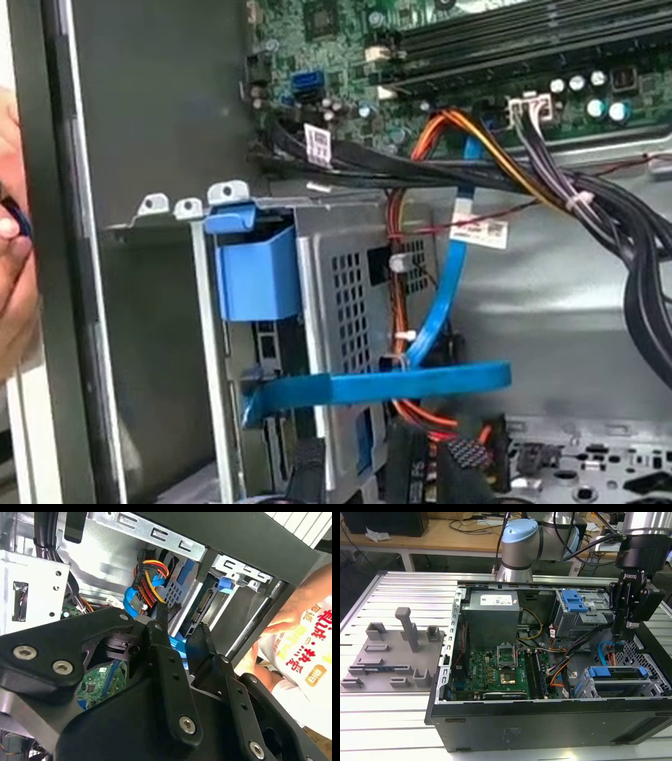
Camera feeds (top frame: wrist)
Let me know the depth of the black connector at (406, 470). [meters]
0.162
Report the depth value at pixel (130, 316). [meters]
0.254
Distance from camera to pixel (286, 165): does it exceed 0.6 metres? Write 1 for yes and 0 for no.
0
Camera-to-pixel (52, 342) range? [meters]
0.237
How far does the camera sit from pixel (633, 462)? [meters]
0.284
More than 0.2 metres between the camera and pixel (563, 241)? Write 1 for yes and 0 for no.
1
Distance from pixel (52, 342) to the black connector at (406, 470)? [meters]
0.146
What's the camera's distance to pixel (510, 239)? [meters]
0.328
